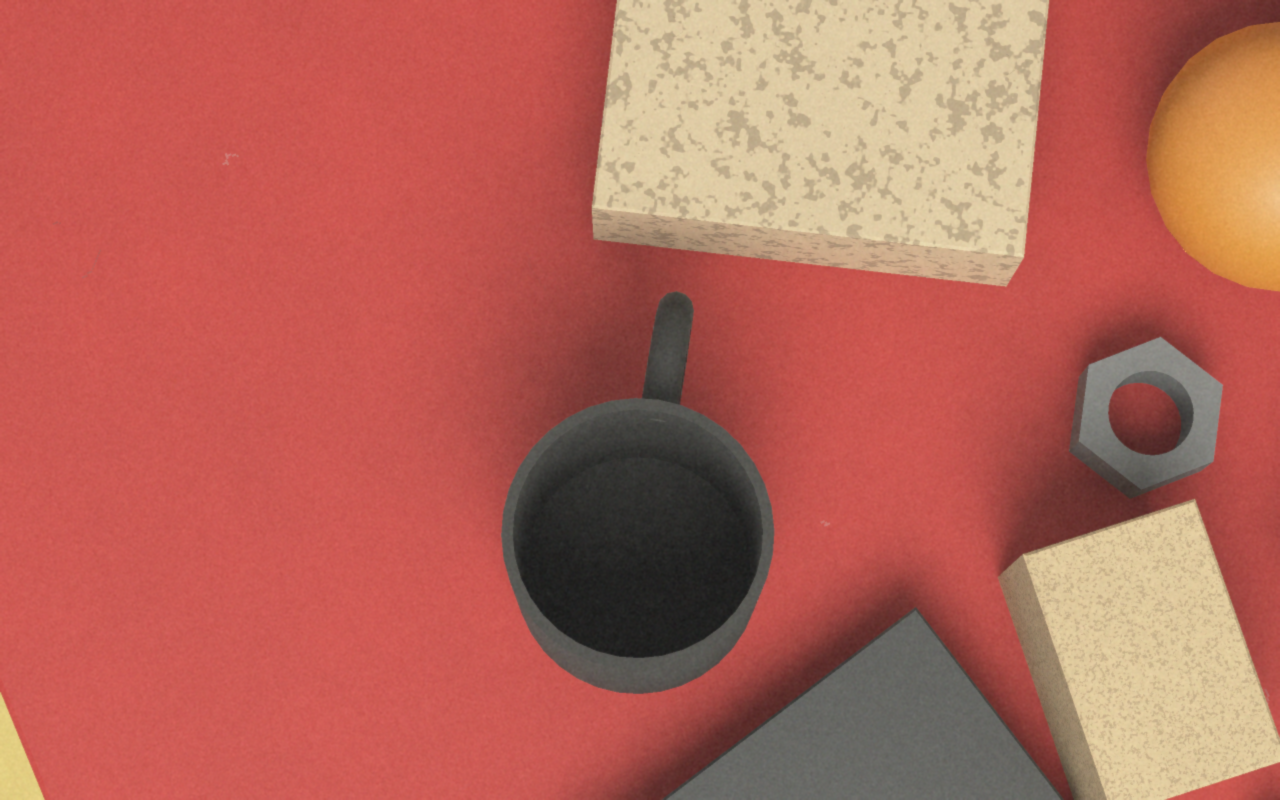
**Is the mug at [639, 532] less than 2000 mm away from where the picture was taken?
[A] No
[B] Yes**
[B] Yes

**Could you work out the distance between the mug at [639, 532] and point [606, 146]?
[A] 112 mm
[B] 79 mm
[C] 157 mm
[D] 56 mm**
[A] 112 mm

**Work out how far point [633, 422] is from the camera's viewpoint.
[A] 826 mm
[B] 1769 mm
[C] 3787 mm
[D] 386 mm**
[A] 826 mm

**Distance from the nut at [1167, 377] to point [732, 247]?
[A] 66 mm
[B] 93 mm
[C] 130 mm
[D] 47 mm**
[C] 130 mm

